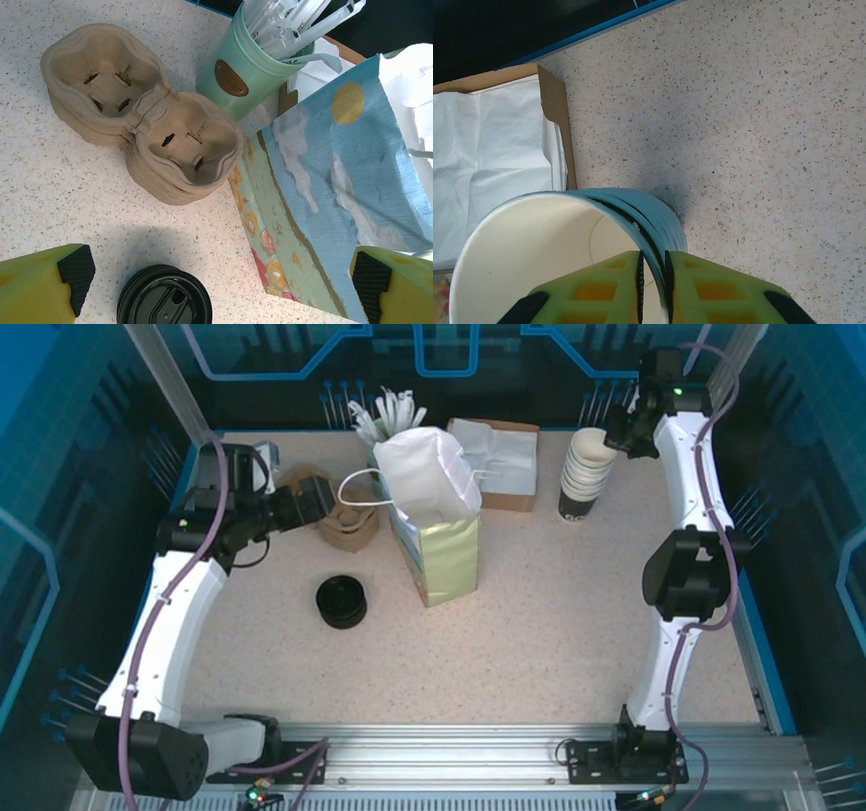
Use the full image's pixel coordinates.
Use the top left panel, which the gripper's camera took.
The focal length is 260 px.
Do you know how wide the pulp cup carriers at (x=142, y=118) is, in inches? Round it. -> 4
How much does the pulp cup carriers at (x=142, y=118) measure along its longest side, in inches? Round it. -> 8
